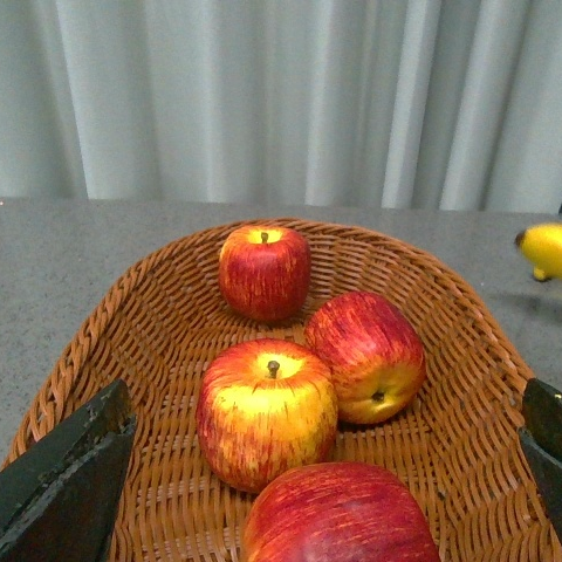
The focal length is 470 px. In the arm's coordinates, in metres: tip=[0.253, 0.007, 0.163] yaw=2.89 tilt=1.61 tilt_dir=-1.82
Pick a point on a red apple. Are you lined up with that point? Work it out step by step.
Red apple: at (328, 512)
Spot straight below the gripper: below the picture
Error right in the picture ≈ 0.010 m
Error up in the picture ≈ 0.022 m
Picture right, in the arm's axes = (cos(yaw), sin(yaw)) = (cos(2.89), sin(2.89)) = (-0.969, 0.249)
Picture up, in the arm's axes = (-sin(yaw), cos(yaw)) = (-0.249, -0.969)
Move = error right * picture right + error up * picture up = 0.010 * (-0.969, 0.249) + 0.022 * (-0.249, -0.969) = (-0.015, -0.019) m
Target = tip + move = (0.253, 0.007) + (-0.015, -0.019) = (0.238, -0.012) m
Length of the move = sqrt((-0.015)^2 + (-0.019)^2) = 0.024 m
Lined up (within 0.02 m)? 0.024 >= 0.02, so no
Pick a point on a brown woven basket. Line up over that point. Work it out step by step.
Brown woven basket: at (153, 334)
Spot straight below the gripper: below the picture
Error right in the picture ≈ -0.090 m
Error up in the picture ≈ 0.186 m
Picture right, in the arm's axes = (cos(yaw), sin(yaw)) = (cos(2.89), sin(2.89)) = (-0.969, 0.249)
Picture up, in the arm's axes = (-sin(yaw), cos(yaw)) = (-0.249, -0.969)
Move = error right * picture right + error up * picture up = -0.090 * (-0.969, 0.249) + 0.186 * (-0.249, -0.969) = (0.041, -0.203) m
Target = tip + move = (0.253, 0.007) + (0.041, -0.203) = (0.294, -0.196) m
Length of the move = sqrt(0.041^2 + (-0.203)^2) = 0.207 m
Lined up to begin with (within 0.02 m)? 0.207 >= 0.02, so no
